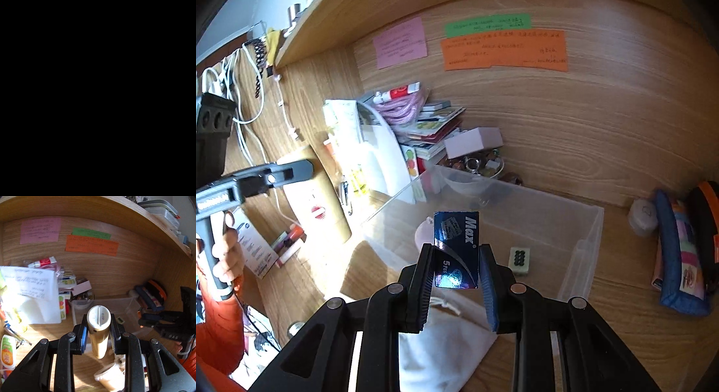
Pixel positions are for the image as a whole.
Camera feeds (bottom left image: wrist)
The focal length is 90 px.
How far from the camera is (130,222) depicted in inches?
6.89

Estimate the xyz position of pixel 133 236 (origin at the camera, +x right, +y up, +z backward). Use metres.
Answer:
(0.147, 0.244, -0.321)

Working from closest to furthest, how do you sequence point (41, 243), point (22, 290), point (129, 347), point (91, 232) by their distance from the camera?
point (129, 347) → point (22, 290) → point (41, 243) → point (91, 232)

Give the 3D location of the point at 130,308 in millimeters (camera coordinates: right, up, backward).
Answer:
(139, -64, -383)

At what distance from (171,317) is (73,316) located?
263 mm

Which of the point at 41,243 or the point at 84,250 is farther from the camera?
the point at 84,250

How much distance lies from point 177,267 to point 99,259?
0.40m

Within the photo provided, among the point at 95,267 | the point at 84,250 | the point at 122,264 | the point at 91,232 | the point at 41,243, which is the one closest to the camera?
the point at 41,243

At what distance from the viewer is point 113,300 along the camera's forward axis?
1.096 ft

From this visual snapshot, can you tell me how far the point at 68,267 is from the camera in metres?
0.30

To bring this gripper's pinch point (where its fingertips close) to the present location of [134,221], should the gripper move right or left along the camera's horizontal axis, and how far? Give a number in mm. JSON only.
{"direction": "right", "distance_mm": 83}

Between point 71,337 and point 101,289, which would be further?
point 101,289

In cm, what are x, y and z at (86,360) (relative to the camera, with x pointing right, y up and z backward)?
(-3.3, -17.9, -20.5)

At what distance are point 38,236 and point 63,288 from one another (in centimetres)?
18.0

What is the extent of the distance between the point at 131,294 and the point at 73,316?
0.36 m

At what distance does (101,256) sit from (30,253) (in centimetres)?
25.3

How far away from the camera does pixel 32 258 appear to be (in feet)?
0.73

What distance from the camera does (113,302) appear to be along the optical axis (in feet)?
1.11

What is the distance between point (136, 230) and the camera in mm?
262

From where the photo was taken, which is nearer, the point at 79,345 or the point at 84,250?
the point at 79,345

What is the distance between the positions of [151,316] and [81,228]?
12.70 inches

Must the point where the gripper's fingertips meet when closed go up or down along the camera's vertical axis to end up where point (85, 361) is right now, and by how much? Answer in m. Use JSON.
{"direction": "down", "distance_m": 0.143}

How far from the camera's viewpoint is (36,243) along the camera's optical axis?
0.20 meters

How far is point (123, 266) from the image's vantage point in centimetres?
40.5

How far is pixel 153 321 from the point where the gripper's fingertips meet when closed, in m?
0.14

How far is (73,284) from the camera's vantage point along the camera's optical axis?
10.06 inches

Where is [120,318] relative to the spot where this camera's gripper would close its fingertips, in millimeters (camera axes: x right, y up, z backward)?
(83, -51, -206)
